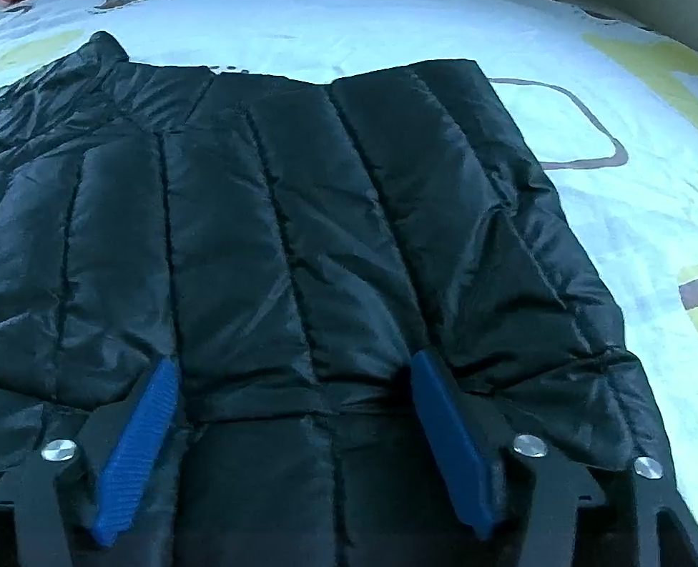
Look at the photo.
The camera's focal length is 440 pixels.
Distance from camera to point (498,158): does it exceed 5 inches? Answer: Yes
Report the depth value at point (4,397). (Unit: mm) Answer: 98 millimetres
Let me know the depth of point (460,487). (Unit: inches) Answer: 2.9 inches
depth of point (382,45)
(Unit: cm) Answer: 30.1 centimetres
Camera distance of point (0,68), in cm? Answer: 31.6 centimetres
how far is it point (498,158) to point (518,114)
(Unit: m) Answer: 0.114 metres
